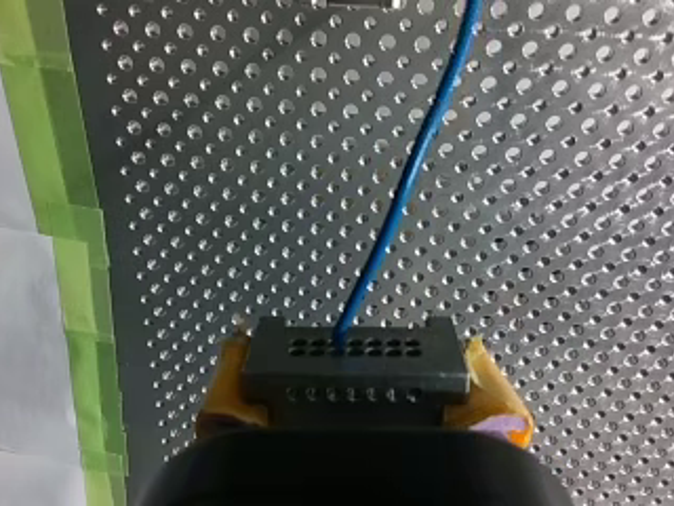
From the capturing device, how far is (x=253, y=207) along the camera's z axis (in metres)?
0.43

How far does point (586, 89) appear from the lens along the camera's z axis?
0.36 metres

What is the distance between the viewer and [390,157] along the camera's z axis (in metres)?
0.40

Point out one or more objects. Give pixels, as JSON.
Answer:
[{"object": "connector", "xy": [357, 365]}]

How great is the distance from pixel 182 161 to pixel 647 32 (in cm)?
28.6

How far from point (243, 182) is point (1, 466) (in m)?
0.40

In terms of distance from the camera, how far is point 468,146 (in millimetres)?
387

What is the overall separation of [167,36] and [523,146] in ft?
0.73

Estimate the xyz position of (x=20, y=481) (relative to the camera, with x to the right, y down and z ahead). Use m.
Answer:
(-0.300, 0.216, 0.601)

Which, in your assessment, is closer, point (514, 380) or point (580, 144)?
point (580, 144)

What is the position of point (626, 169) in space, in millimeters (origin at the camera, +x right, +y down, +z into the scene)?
(173, -50, 380)

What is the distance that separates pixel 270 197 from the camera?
0.42m

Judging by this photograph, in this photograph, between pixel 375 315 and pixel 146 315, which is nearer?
pixel 375 315

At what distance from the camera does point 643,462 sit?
47.6cm

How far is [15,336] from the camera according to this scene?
51.8cm

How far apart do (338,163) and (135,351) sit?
22.9 centimetres

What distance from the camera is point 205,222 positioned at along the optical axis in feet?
1.44

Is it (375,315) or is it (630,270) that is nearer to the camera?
(630,270)
